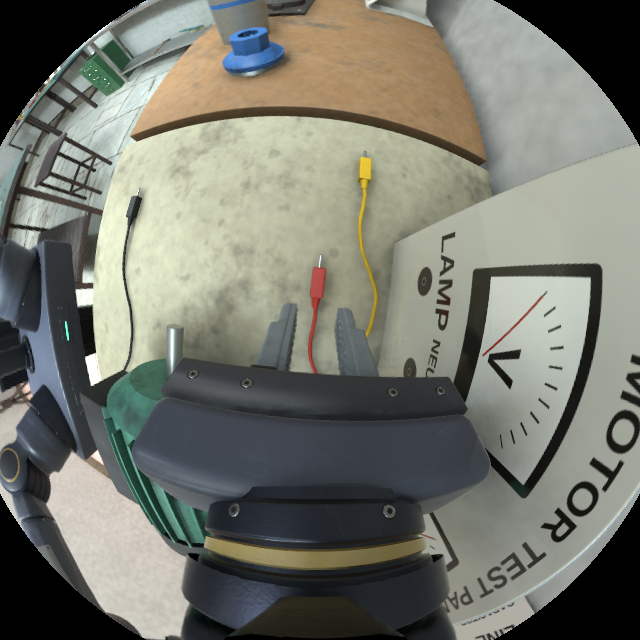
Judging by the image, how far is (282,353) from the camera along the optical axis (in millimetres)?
106

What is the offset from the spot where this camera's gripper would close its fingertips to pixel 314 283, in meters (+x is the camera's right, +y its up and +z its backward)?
(-0.003, 0.033, -0.043)

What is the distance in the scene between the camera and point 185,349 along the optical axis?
22.3cm

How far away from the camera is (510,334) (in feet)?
0.22

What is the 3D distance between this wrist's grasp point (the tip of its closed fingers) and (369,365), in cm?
7.0

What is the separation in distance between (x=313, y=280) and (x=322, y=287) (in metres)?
0.01

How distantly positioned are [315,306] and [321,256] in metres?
0.05

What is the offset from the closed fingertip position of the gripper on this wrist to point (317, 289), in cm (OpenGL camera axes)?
(0.0, 2.7, -4.4)

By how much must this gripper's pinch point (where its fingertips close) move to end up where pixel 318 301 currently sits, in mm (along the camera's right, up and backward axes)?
(1, 16, -49)

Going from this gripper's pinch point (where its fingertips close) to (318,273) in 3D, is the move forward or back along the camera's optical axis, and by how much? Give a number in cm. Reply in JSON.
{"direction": "forward", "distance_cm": 4.2}

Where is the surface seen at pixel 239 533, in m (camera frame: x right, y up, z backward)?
(-0.016, -0.041, -0.026)

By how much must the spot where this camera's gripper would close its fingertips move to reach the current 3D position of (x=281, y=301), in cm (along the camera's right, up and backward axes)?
(-3.7, 1.7, -5.7)

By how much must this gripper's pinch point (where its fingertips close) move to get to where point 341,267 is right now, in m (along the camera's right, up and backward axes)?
(0.025, 0.051, -0.055)

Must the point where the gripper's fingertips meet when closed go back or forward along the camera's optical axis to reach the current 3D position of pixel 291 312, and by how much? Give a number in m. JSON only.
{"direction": "back", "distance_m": 0.019}

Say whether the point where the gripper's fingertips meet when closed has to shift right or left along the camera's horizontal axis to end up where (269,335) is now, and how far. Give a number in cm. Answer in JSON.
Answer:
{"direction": "left", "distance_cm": 2.5}

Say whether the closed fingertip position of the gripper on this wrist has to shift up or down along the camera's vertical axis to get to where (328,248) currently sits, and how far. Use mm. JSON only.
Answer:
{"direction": "up", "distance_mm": 71}

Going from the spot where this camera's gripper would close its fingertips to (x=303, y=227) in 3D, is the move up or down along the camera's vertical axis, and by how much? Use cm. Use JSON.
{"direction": "up", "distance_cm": 9.3}

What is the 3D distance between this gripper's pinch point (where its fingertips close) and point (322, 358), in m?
0.08

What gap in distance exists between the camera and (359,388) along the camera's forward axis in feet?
0.24
